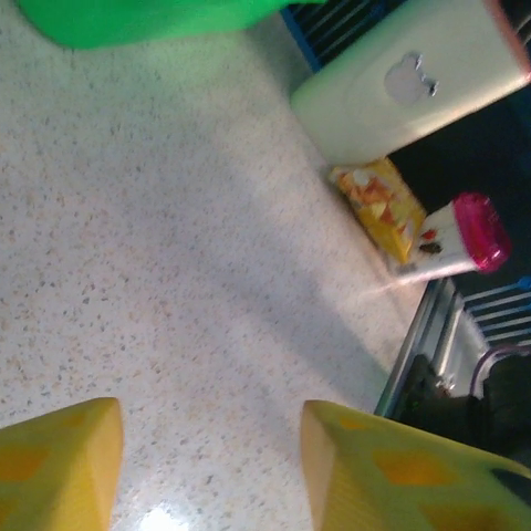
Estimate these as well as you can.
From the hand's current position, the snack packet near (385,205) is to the right.
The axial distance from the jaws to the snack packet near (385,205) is 39.5 centimetres.
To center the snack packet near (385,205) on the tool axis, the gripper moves 19.4 centimetres right and 8.6 centimetres down.
